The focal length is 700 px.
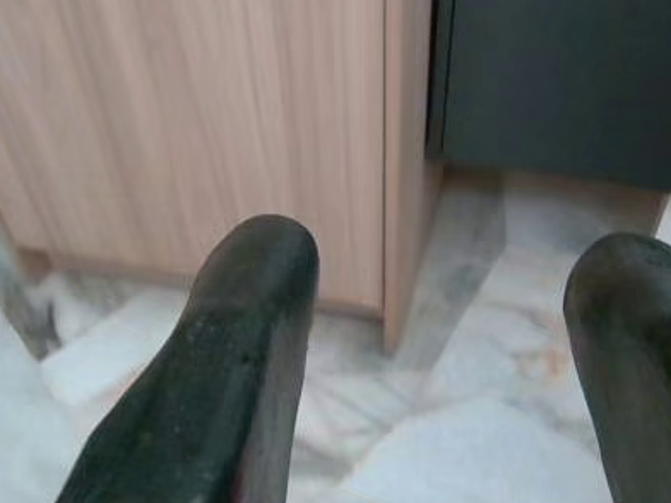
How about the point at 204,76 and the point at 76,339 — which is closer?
the point at 204,76

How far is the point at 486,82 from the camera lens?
82.7 cm

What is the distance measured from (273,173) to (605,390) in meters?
0.728

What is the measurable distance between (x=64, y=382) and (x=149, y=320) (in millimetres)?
141

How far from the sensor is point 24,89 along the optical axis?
81.9 centimetres

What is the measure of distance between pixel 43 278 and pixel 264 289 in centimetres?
111.2

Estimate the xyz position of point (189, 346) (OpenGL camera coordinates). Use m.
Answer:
(-0.015, -0.010, -0.071)

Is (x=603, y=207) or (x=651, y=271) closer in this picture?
(x=651, y=271)

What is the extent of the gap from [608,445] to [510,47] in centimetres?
76.2

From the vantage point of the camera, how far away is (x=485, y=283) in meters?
1.066

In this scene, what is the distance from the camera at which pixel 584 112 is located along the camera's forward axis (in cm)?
81.9

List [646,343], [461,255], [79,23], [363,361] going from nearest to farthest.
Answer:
[646,343]
[79,23]
[363,361]
[461,255]

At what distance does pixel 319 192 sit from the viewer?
80.3cm

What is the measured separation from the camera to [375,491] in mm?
826

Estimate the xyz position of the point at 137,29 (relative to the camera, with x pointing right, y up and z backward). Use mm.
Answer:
(-201, 226, -718)

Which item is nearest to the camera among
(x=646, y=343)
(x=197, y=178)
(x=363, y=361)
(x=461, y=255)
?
(x=646, y=343)

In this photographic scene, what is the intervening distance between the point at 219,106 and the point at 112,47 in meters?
0.125

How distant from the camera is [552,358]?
955 mm

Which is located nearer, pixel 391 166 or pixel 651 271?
pixel 651 271

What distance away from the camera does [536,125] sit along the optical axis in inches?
33.42

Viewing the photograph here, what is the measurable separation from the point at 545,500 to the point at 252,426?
83.1 cm

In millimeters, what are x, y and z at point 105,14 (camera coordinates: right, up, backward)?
(-232, 240, -716)

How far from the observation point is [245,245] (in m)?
0.098
